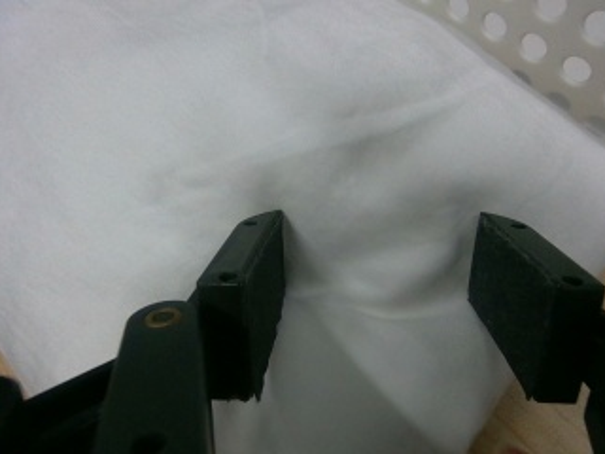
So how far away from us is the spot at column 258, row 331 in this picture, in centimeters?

Around 8.2 centimeters.

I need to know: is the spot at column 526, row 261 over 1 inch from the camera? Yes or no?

yes

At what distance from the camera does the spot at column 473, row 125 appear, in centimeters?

11.4 centimeters or so.

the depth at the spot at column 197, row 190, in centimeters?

Approximately 15.1 centimeters.

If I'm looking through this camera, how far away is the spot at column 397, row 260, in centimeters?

11.7 centimeters or so.

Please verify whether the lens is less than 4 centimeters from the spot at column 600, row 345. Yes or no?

no

